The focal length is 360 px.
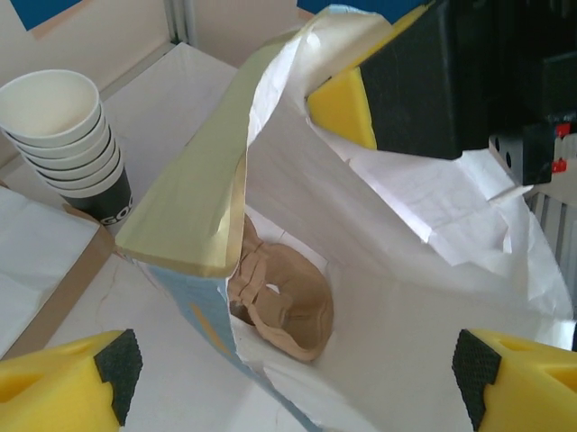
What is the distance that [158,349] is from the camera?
1.322 ft

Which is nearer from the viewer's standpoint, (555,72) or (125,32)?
(555,72)

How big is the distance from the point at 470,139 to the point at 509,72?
0.03m

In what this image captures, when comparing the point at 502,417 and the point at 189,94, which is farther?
the point at 189,94

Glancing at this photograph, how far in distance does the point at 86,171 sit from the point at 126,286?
15.4 centimetres

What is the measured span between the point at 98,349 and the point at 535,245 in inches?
8.07

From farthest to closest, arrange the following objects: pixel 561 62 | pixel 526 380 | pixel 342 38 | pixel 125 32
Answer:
pixel 125 32 → pixel 342 38 → pixel 561 62 → pixel 526 380

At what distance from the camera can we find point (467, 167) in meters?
0.17

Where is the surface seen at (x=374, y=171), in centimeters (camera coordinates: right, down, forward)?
(4.5, -2.3, 18.7)

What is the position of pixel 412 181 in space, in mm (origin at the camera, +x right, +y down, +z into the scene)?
(65, -18, 185)

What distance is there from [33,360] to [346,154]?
0.15 metres

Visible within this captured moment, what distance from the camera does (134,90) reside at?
60.1cm

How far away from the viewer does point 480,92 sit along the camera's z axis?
0.13m

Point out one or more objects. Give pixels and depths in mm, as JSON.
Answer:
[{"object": "brown cardboard carrier", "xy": [279, 296], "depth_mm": 427}]

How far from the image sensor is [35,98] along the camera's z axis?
332mm

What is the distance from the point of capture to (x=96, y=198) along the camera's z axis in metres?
0.40

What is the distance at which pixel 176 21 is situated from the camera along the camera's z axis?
0.67 m

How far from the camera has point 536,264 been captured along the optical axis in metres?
0.19
